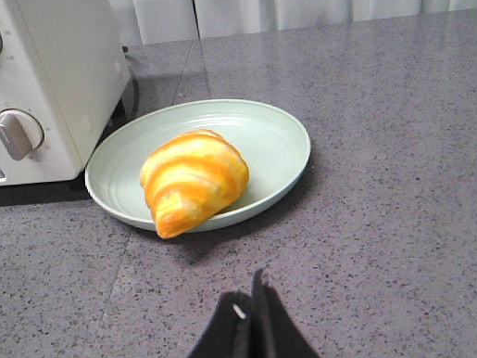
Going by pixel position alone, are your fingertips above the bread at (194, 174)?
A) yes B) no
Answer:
B)
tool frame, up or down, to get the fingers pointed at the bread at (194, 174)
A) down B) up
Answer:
A)
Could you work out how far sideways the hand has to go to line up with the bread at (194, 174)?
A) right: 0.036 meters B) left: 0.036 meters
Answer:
B)
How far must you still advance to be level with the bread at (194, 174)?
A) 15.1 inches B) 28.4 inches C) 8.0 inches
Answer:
C)
